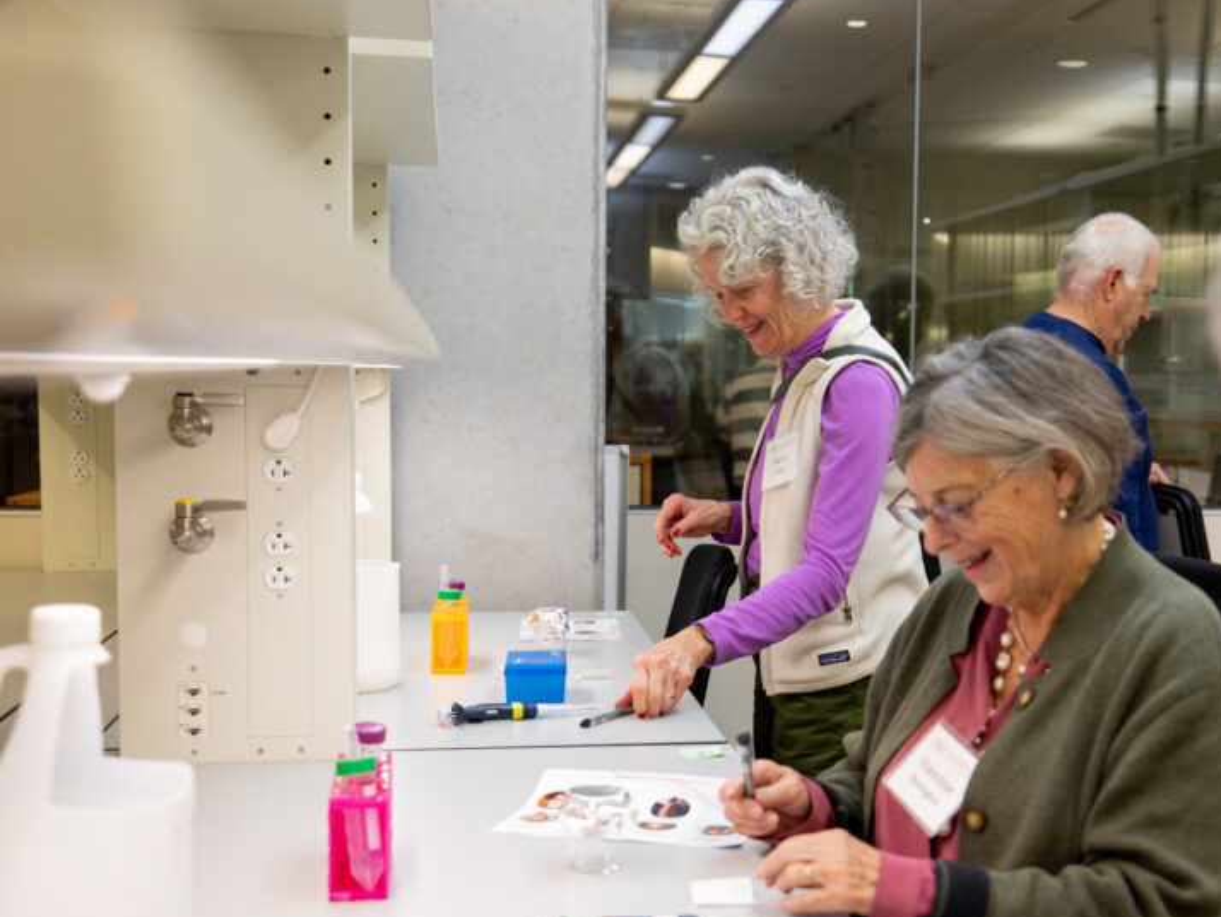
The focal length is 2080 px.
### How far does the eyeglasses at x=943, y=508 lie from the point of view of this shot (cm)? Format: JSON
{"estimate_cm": 199}

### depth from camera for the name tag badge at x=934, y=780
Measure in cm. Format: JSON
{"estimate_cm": 196}

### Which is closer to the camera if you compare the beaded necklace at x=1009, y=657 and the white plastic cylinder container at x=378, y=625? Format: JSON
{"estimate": "beaded necklace"}

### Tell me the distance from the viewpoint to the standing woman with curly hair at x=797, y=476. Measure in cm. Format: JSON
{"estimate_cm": 263}

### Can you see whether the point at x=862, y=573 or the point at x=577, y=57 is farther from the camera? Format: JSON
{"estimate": "point at x=577, y=57"}

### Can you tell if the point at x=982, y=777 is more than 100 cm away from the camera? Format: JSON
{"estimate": true}

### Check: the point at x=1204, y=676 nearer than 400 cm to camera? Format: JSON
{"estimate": true}

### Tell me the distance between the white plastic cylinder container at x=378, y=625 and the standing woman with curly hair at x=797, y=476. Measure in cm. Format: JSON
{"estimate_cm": 59}

